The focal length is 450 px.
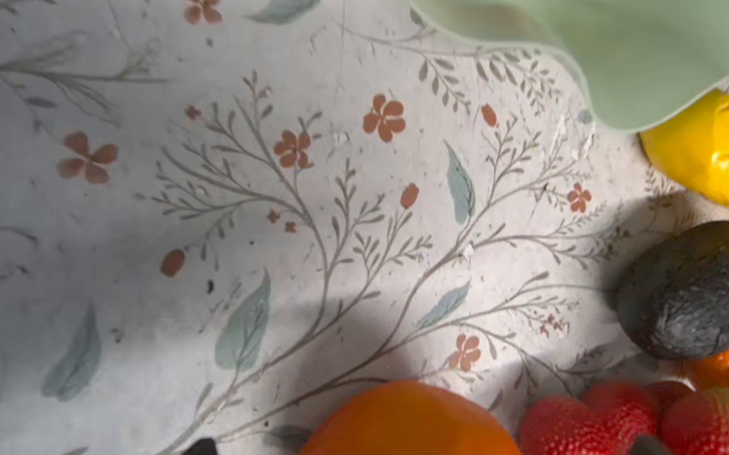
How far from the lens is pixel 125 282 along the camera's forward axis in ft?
0.480

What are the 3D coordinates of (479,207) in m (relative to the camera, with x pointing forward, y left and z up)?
(0.187, -0.050, 0.008)

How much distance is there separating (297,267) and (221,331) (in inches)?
1.18

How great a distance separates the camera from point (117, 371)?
0.484 ft

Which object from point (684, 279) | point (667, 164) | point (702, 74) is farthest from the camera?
point (667, 164)

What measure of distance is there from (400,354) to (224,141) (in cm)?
9.7

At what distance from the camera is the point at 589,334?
0.215 m

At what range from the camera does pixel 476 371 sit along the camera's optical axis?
0.192 m

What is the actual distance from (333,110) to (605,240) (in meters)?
0.148

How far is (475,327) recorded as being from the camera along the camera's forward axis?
0.190 metres

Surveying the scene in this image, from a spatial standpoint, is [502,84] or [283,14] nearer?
[283,14]

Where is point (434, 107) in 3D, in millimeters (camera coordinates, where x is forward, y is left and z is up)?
(177, -29, 45)

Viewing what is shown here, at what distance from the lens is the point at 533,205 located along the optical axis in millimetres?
197

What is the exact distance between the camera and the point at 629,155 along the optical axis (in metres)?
0.217

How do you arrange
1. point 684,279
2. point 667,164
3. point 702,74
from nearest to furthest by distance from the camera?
1. point 702,74
2. point 684,279
3. point 667,164

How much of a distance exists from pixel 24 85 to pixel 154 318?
0.070 meters

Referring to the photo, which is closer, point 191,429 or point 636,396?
point 191,429

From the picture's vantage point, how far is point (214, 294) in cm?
15.5

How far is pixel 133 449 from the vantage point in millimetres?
150

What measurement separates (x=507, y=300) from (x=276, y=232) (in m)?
0.103

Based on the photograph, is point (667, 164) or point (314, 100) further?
point (667, 164)

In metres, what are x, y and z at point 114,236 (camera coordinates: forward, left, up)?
(0.144, 0.072, -0.002)

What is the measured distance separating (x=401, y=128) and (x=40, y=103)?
0.109 meters
